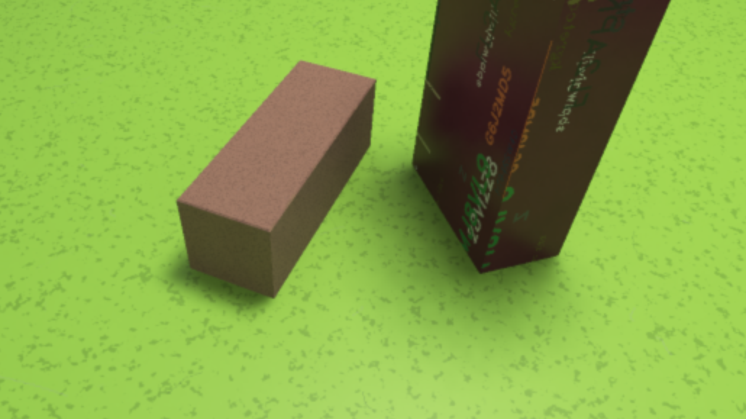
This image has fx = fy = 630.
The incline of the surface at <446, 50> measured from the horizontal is 90 degrees.
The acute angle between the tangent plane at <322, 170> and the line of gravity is 1 degree.
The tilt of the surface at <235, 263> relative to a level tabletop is 90 degrees.
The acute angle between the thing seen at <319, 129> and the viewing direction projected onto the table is 17 degrees.
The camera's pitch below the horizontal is 43 degrees.
